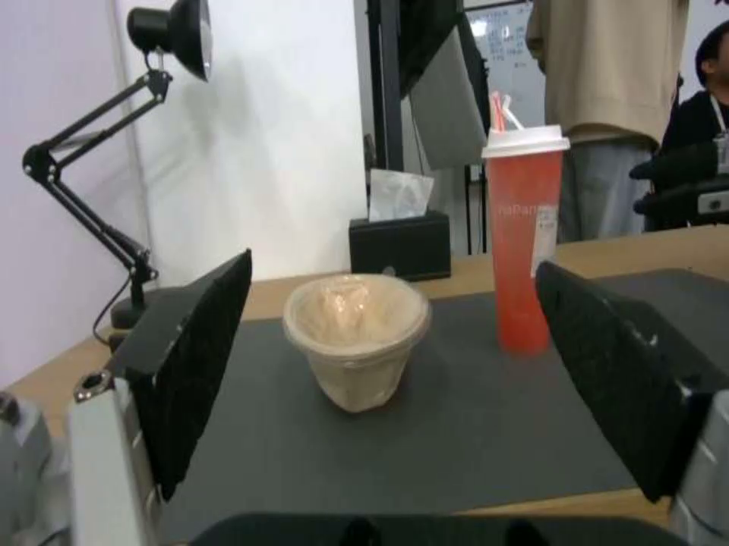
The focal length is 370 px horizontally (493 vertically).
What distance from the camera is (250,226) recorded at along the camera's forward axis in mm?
892

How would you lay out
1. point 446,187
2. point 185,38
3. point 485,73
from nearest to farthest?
point 185,38, point 485,73, point 446,187

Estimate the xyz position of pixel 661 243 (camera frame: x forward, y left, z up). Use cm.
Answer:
(79.3, -64.9, 5.2)

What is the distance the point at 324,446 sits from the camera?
0.327 meters

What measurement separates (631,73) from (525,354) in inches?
40.42

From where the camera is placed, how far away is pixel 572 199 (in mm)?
1269

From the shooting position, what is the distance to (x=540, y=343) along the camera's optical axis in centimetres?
42.5

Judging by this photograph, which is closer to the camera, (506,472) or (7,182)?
(506,472)

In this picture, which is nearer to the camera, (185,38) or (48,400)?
(48,400)

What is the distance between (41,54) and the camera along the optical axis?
806 millimetres

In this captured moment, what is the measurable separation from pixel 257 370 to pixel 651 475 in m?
0.440

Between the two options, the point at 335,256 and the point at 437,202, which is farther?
the point at 437,202

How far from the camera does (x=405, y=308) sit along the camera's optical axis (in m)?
0.420

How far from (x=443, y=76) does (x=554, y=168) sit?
1.580 meters

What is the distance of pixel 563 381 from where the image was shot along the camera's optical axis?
1.217 feet

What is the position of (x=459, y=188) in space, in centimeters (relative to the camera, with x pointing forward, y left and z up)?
(299.8, -78.2, 53.0)

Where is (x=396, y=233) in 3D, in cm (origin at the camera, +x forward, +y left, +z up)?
(72.8, -6.4, 6.2)

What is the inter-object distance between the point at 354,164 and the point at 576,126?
77.5 cm

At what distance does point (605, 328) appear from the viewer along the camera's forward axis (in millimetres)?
93

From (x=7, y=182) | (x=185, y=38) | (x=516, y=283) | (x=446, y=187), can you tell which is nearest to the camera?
(x=516, y=283)

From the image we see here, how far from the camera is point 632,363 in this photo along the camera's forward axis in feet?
0.277

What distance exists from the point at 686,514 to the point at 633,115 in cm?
130.7

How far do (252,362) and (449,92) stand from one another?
164.6cm
